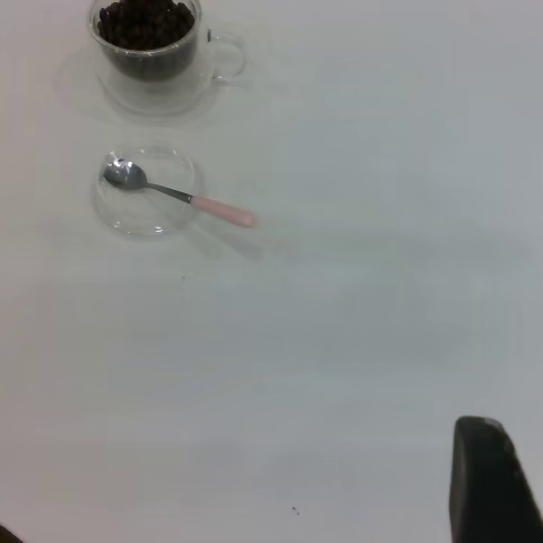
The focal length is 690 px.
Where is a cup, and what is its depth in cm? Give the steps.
Pixel: (157, 82)
Opposite edges: (91, 57), (246, 57)
Apparent size = 246 - 91 = 155 px
Actual size ~ 13.6 cm
Depth = focal length * actual size / apparent size = 690 * 13.6 / 155 = 60.5 cm
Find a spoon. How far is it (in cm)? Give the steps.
Pixel: (122, 172)
Opposite edges: (105, 168), (255, 218)
Apparent size = sqrt((255 - 105)**2 + (218 - 168)**2) = 158 px
Actual size ~ 12.8 cm
Depth = focal length * actual size / apparent size = 690 * 12.8 / 158 = 55.9 cm
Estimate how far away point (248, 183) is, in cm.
56.0
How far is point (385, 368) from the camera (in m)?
0.49
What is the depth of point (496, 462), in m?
0.10
